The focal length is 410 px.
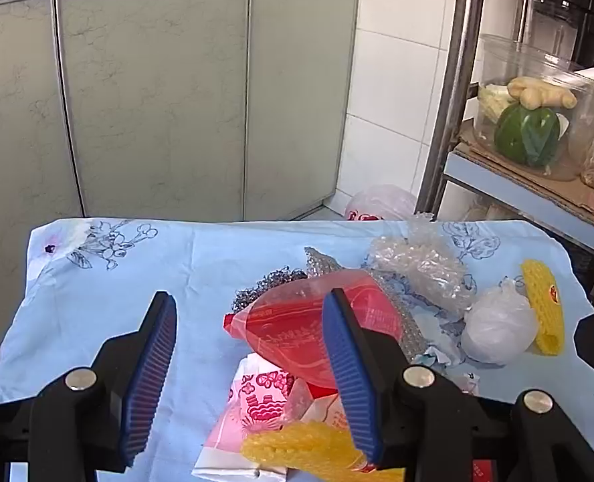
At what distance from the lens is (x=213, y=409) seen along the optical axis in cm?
24.4

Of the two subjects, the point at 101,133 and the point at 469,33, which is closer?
the point at 469,33

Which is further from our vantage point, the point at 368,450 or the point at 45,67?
the point at 45,67

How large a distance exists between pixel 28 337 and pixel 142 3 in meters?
0.57

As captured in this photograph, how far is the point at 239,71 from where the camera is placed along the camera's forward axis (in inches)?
31.27

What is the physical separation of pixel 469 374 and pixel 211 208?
74.6cm

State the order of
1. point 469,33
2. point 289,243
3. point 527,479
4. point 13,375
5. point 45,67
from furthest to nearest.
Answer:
point 45,67, point 469,33, point 289,243, point 13,375, point 527,479

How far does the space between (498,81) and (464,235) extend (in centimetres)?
24.5

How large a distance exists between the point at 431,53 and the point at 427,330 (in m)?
0.80

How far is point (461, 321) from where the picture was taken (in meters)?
0.33

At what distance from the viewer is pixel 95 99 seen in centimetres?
60.1

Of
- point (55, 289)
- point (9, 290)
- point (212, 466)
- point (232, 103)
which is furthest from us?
point (232, 103)

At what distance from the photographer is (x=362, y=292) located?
8.28 inches

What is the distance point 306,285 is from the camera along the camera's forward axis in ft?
0.62

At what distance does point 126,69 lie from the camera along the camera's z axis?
61.2cm

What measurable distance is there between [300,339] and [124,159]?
2.107ft

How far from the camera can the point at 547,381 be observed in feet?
0.90

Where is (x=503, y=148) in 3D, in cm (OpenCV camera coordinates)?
(28.4, -11.8, 50.2)

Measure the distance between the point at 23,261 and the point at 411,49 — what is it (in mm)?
982

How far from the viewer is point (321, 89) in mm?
1014

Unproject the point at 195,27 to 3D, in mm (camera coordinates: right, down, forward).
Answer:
(-180, -389, 666)

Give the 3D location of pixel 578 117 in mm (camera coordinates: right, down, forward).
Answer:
(402, -157, 463)

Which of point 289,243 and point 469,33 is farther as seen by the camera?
point 469,33
